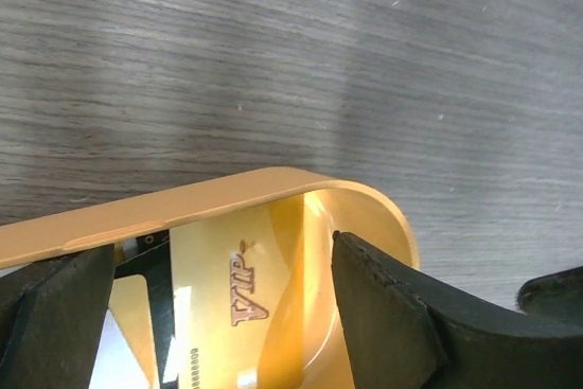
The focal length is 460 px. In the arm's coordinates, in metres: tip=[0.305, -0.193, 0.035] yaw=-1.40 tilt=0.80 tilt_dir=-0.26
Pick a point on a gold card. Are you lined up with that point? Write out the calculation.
Gold card: at (236, 250)
Where the gripper would land if lowered vertically: (208, 233)
Offset right in the image ≈ 0.011 m
Offset up in the image ≈ -0.008 m
Image right, in the arm's axes = (cos(yaw), sin(yaw)) = (cos(-1.40), sin(-1.40)) = (0.170, -0.985)
Image up, in the arm's axes = (-sin(yaw), cos(yaw)) = (0.985, 0.170)
Move = offset right × image right + offset up × image up = 0.011 × (0.170, -0.985) + (-0.008) × (0.985, 0.170) = (-0.006, -0.012) m
Target = tip + move = (0.305, -0.193) + (-0.006, -0.012) = (0.299, -0.205) m
Distance to move = √((-0.006)² + (-0.012)²) = 0.013 m
Lined up (within 0.02 m)? 0.013 < 0.02, so yes
